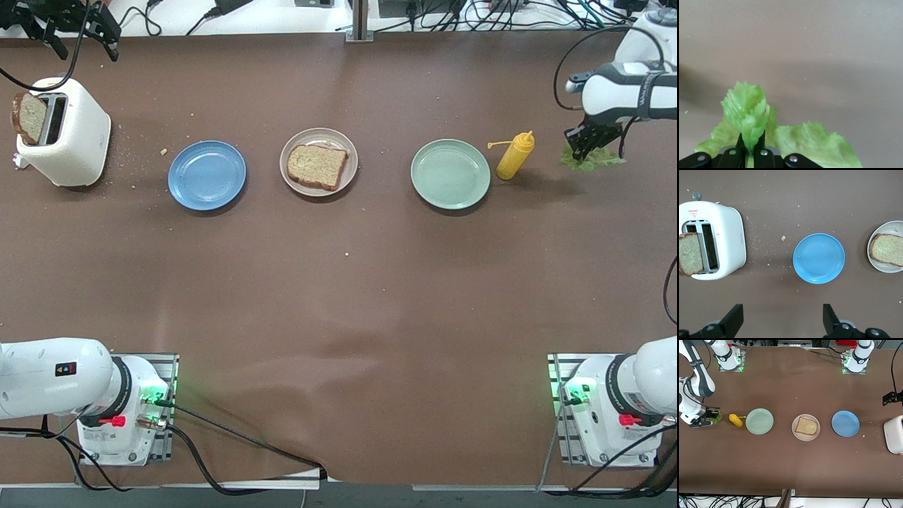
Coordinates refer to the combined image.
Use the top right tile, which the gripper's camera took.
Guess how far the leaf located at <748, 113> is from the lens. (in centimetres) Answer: 13.5 centimetres.
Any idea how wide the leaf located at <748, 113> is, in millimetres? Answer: 32 millimetres.
